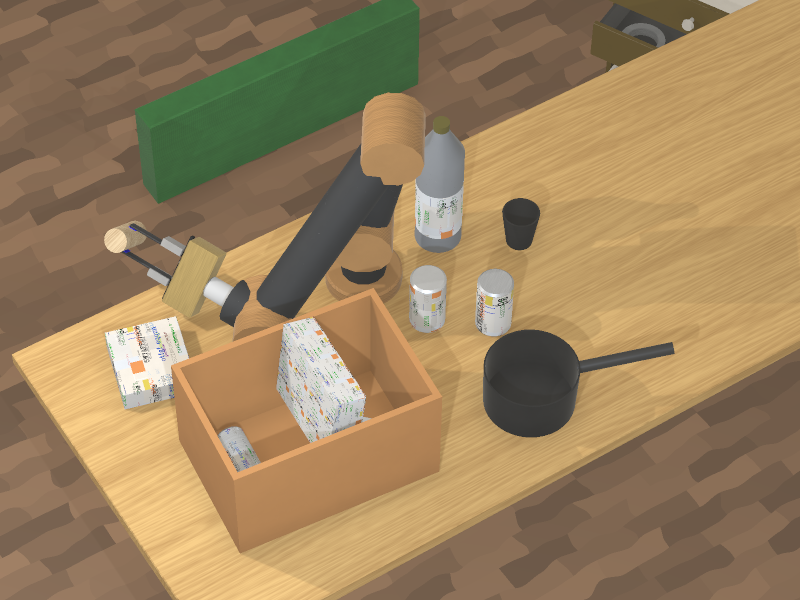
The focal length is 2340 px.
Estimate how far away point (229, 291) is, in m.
4.199
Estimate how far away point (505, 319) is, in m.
4.219
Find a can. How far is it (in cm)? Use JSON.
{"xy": [427, 298], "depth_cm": 417.3}
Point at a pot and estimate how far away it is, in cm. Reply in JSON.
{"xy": [542, 380], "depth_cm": 418.6}
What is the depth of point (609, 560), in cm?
494.6
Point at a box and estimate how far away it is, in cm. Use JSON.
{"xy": [146, 360], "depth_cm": 415.8}
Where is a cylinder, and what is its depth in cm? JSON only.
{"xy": [123, 237], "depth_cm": 421.0}
